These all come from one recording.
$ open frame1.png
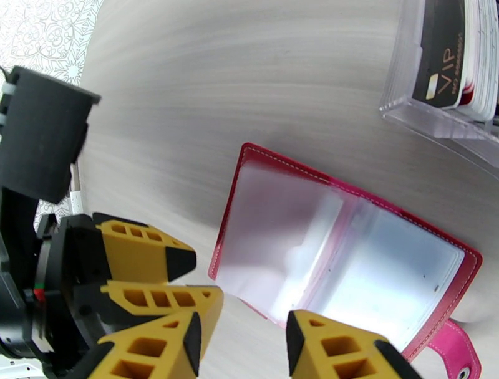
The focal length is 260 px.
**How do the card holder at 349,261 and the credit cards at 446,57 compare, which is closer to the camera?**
The credit cards

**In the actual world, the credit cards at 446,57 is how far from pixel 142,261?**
182 mm

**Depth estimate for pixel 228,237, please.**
184 mm

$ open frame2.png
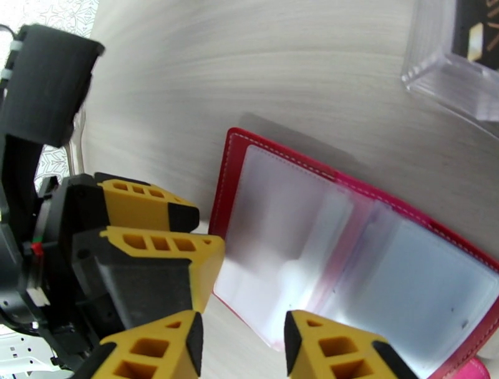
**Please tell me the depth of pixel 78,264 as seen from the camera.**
76 mm

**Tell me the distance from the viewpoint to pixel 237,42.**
129 mm

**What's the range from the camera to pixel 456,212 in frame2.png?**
71 mm

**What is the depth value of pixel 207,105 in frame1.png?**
192 mm

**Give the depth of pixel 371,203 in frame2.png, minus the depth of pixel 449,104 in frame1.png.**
29 mm

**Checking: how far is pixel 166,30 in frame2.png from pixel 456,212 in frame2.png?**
228 mm

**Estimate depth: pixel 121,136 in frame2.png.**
249 mm

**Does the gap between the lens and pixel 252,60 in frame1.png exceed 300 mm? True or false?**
False

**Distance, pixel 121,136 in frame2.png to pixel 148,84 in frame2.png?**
75 mm

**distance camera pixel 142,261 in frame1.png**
143 mm

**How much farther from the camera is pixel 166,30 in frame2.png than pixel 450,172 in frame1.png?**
78 mm

